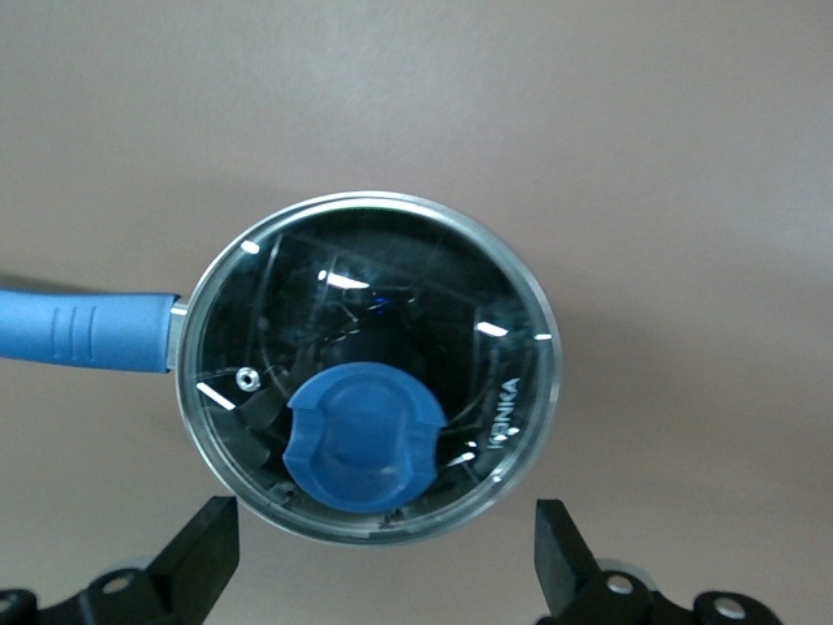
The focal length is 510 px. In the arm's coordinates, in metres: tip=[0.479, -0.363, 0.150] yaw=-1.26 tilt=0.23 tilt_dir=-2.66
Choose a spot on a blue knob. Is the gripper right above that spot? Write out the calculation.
Blue knob: at (362, 436)
Going straight down, the gripper lands at: (390, 455)
Offset right in the image ≈ -0.010 m
Offset up in the image ≈ 0.007 m
Image right, in the arm's axes = (cos(yaw), sin(yaw)) = (cos(-1.26), sin(-1.26)) = (0.306, -0.952)
Image up, in the arm's axes = (-sin(yaw), cos(yaw)) = (0.952, 0.306)
Move = offset right · image right + offset up · image up = -0.010 · (0.306, -0.952) + 0.007 · (0.952, 0.306) = (0.004, 0.012) m
Target = tip + move = (0.479, -0.363) + (0.004, 0.012) = (0.483, -0.351) m
Length of the move = √(0.004² + 0.012²) = 0.013 m
Lined up (within 0.02 m)? 0.013 < 0.02, so yes
